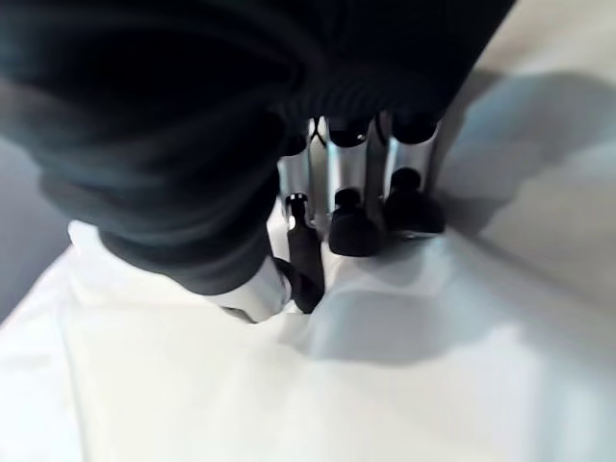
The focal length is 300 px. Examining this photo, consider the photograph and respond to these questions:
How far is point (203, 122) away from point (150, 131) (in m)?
0.011

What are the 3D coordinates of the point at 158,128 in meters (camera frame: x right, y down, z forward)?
(-0.027, -0.023, 0.061)

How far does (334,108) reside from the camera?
0.302 ft

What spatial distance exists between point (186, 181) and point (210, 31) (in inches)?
1.21

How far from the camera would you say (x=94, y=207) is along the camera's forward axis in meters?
0.076

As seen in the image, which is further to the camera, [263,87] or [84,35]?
[263,87]

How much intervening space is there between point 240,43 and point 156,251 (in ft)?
0.194

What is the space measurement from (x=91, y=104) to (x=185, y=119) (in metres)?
0.016

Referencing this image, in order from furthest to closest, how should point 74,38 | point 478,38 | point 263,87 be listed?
point 478,38, point 263,87, point 74,38

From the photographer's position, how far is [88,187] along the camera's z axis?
7.1cm

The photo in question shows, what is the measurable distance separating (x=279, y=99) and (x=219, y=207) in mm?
31

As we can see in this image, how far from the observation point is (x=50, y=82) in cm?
5.2

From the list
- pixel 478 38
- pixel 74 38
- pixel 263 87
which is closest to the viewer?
pixel 74 38

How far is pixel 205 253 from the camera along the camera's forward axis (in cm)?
9.1

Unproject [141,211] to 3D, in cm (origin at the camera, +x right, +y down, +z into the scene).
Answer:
(-3.8, -0.9, 7.6)

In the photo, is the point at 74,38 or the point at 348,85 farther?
the point at 348,85

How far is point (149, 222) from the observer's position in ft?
0.256

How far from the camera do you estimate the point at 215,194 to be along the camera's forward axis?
7.8 cm

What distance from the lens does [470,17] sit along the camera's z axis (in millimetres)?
85

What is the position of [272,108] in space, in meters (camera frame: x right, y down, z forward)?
(-0.005, -0.035, 0.078)

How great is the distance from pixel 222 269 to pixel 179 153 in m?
0.042

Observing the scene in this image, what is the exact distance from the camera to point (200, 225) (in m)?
0.083

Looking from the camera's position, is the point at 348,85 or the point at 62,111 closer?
the point at 62,111
